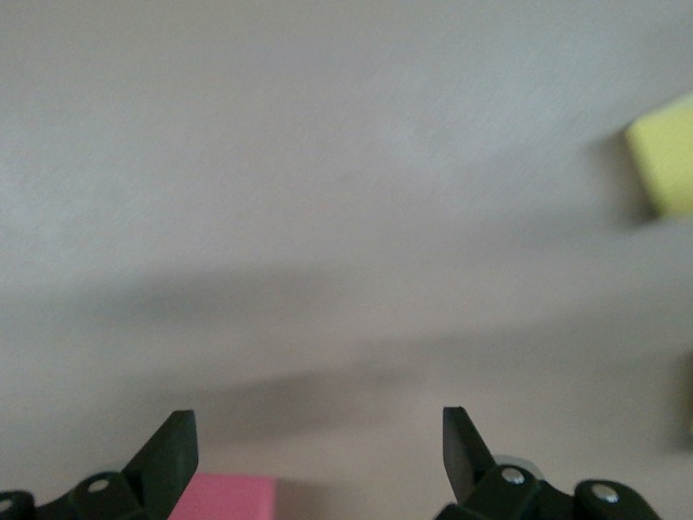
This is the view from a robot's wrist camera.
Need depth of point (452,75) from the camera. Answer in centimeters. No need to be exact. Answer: That's 24 cm.
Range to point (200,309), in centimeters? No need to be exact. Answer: Close to 25 cm.
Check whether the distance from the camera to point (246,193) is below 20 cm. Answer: No.
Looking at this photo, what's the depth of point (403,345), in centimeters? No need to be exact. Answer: 26 cm.
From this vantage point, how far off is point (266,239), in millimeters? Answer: Roughly 248 mm from the viewpoint.
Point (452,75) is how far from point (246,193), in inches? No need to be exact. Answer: Around 5 in.
